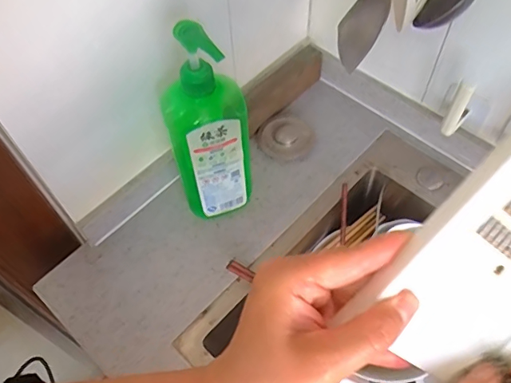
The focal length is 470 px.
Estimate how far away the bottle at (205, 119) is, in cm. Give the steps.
Endpoints: (179, 21), (234, 210)
Physical span ≈ 23.2 cm
Span in the image = √((234 − 179)² + (210 − 21)²) = 197 px
Distance = focal length × physical span / span in the image = 470 × 23.2 / 197 = 55.4 cm
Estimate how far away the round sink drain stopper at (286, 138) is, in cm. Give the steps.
Endpoints: (256, 138), (315, 138)
Physical span ≈ 8.8 cm
Span in the image = 315 − 256 = 59 px
Distance = focal length × physical span / span in the image = 470 × 8.8 / 59 = 70.1 cm
